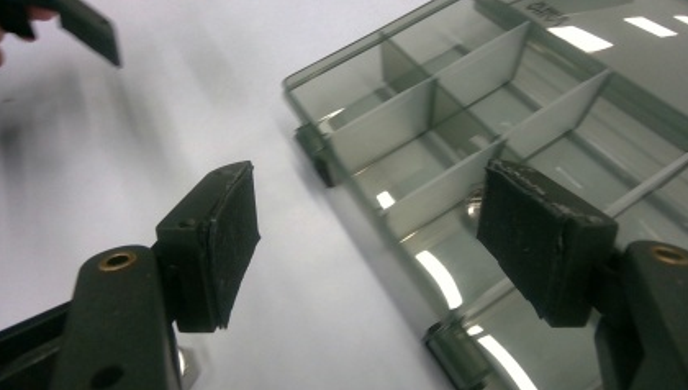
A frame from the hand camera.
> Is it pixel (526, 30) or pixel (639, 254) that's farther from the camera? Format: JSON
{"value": "pixel (526, 30)"}
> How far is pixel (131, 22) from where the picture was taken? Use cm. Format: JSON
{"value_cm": 32.0}
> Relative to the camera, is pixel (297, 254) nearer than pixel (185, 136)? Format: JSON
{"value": true}
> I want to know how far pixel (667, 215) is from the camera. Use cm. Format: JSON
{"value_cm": 16.9}
